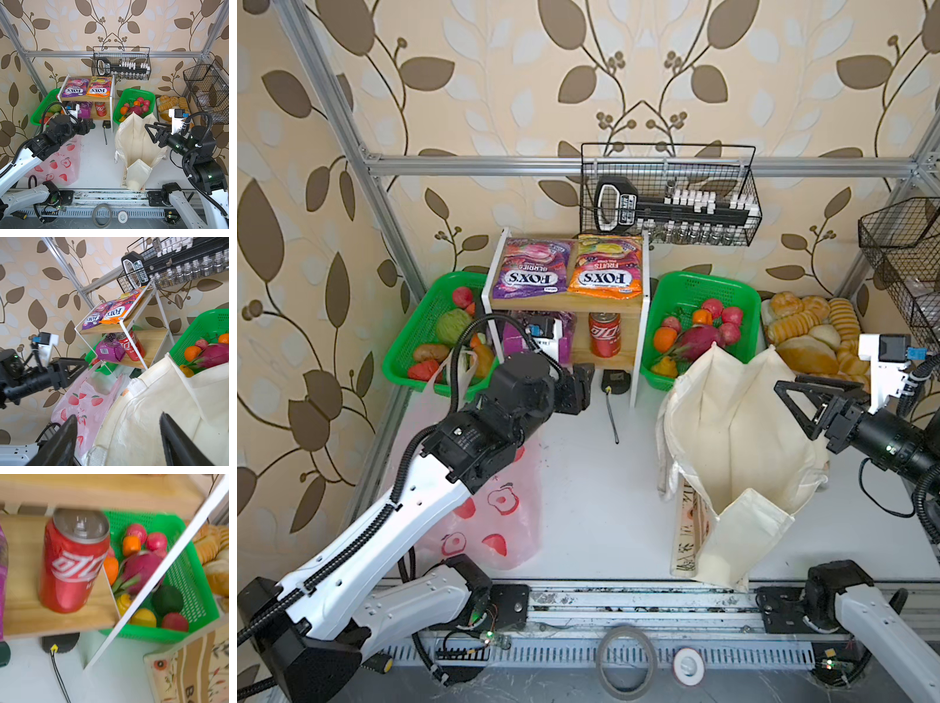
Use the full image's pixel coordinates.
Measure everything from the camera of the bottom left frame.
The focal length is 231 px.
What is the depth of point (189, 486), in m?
0.17
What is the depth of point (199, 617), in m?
0.48
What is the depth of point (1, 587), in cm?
21.5
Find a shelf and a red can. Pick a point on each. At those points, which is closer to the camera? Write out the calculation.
Shelf: pixel (24, 594), depth ≈ 28.9 cm
Red can: pixel (73, 562), depth ≈ 21.0 cm
Comparison: 21.0 < 28.9
Closer: red can
